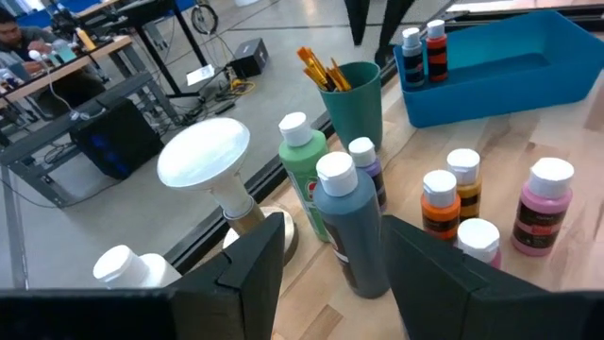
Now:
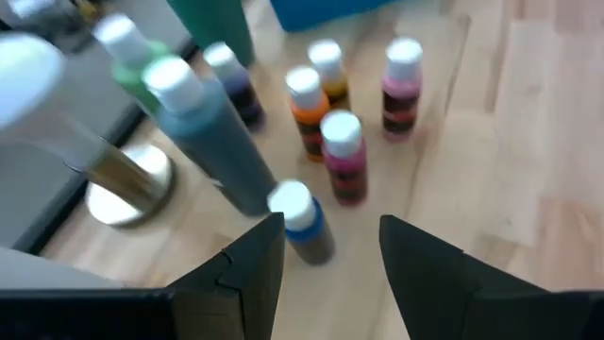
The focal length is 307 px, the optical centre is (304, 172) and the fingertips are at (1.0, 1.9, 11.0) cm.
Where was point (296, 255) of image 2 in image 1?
out of view
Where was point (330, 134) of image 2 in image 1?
[467, 239]
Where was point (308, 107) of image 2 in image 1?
[439, 205]
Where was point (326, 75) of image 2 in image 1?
[461, 178]
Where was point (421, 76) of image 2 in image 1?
[570, 195]
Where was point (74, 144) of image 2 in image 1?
[233, 199]
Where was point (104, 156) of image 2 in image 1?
[249, 211]
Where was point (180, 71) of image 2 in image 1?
[346, 164]
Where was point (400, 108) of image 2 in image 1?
[539, 222]
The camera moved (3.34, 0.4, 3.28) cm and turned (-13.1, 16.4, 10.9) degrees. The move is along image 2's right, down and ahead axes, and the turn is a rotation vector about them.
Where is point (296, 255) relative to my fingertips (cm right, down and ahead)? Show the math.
Match in image 1: out of view, so can't triangulate
Depth ≈ 27.4 cm
Right of the camera = (x - centre x) × depth / focal length = (296 - 304) × 27.4 / 307 = -0.7 cm
Down from the camera = (y - centre y) × depth / focal length = (255 - 172) × 27.4 / 307 = 7.4 cm
From the fingertips = (right, down, depth) - fingertips = (-0.7, 7.4, 27.4) - (1.0, 1.9, 11.0) = (-1.7, 5.5, 16.4) cm
Is that point where the fingertips would close? no
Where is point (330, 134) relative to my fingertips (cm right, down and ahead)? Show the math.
Match in image 1: (467, 239)
Lens distortion: small
Without the rotation = (467, 239) rotated by (13.1, -16.4, -10.9) degrees = (368, 144)
Disparity in x = 368 - 330 = 38 px
Pixels from centre = 368 - 304 = 64 px
Depth = (focal length × move right - pixels from centre × move ahead) / disparity = (307 × 3.34 - 64 × 3.28) / 38 = (1025.38 - 209.92) / 38 = 815.46 / 38 = 21.5 cm
Right of the camera = (x - centre x) × depth / focal length = (330 - 304) × 21.5 / 307 = 1.8 cm
Down from the camera = (y - centre y) × depth / focal length = (134 - 172) × 21.5 / 307 = -2.7 cm
From the fingertips = (right, down, depth) - fingertips = (1.8, -2.7, 21.5) - (1.0, 1.9, 11.0) = (0.8, -4.6, 10.5) cm
Is that point where the fingertips would close? no
